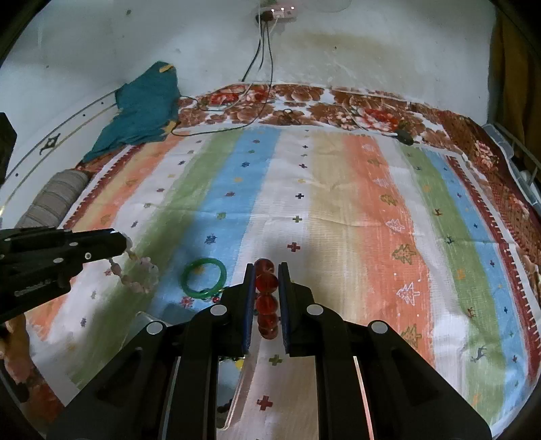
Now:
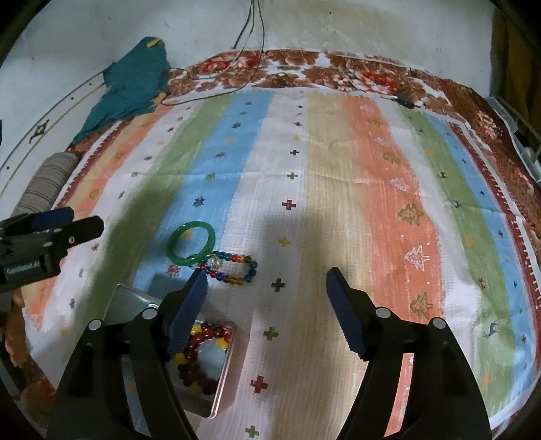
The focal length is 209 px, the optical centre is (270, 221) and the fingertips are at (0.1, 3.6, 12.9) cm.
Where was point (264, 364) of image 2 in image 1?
[269, 386]
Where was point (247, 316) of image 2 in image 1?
[255, 345]
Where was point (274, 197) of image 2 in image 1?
[280, 239]
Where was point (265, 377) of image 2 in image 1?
[270, 397]
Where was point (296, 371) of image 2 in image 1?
[296, 393]
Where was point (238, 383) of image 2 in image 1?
[245, 402]
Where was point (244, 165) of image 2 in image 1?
[253, 206]
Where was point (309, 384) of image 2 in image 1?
[308, 405]
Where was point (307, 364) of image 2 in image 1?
[306, 388]
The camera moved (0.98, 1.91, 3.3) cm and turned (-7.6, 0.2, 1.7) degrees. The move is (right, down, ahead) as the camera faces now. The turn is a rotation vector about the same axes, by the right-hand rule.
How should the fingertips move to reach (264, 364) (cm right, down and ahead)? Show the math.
Same point in image 1: (269, 386)
Lens distortion: too large to triangulate
Depth ≈ 17.7 cm
Right of the camera ≈ -0.5 cm
Down from the camera ≈ 14.6 cm
From the fingertips = (right, down, depth) − fingertips = (-0.5, 14.6, 17.7) − (0.1, 3.6, 12.9) = (-0.6, 11.0, 4.8) cm
Between the fingers? no
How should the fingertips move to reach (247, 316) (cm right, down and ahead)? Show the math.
Same point in image 1: (255, 345)
Lens distortion: too large to triangulate
Depth ≈ 21.4 cm
Right of the camera ≈ -2.5 cm
Down from the camera ≈ 10.6 cm
From the fingertips = (right, down, depth) − fingertips = (-2.5, 10.6, 21.4) − (0.1, 3.6, 12.9) = (-2.6, 7.0, 8.5) cm
Between the fingers? no
